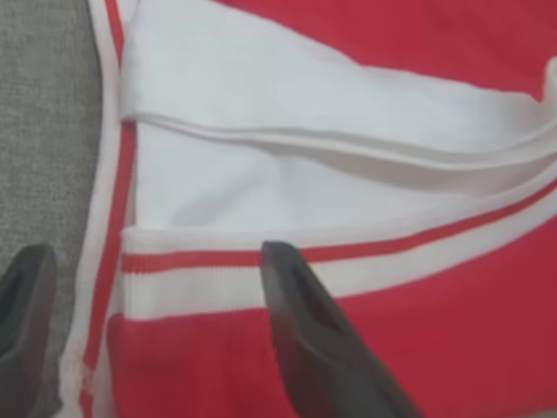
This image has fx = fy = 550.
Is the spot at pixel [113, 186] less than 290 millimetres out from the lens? Yep.
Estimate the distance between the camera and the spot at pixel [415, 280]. From the lens, the spot at pixel [415, 280] is about 146 millimetres away.
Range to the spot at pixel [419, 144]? Looking through the camera, the spot at pixel [419, 144] is about 147 millimetres away.
